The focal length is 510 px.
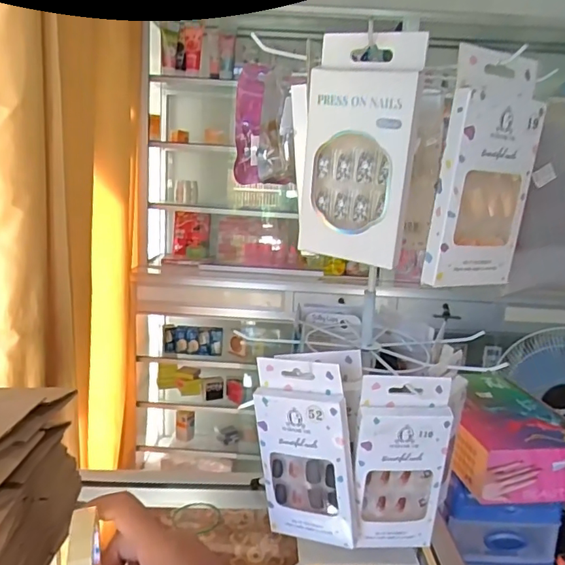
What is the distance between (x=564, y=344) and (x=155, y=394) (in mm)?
1542

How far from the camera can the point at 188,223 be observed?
83.99 inches

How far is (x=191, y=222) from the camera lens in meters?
2.132

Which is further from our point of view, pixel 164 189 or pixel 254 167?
pixel 164 189

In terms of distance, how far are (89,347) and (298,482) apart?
1234 millimetres

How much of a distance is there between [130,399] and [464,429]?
141.1 cm

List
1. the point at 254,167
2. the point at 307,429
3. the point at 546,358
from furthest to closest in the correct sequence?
the point at 546,358, the point at 254,167, the point at 307,429

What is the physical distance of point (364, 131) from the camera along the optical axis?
312 millimetres

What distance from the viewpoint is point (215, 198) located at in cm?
209.5

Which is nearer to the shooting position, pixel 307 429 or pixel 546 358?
pixel 307 429

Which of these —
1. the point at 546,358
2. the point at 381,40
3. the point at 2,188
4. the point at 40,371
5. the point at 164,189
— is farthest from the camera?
the point at 164,189

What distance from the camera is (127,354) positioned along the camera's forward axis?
1.713 meters

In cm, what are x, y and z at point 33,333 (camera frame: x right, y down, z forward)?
(-55.7, 11.5, 114.2)

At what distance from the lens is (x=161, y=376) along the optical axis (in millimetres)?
2045

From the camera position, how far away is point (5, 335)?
1.125m

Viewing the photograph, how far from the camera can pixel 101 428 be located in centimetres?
158.5

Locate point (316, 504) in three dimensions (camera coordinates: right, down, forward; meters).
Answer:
(0.026, 0.168, 0.386)

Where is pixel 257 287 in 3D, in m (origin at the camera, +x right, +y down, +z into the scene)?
(-0.091, 0.018, 1.847)

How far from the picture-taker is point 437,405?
37.9cm

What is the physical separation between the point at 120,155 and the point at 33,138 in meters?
0.446

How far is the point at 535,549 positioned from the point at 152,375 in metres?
1.775

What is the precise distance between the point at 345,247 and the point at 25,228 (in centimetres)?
95.9
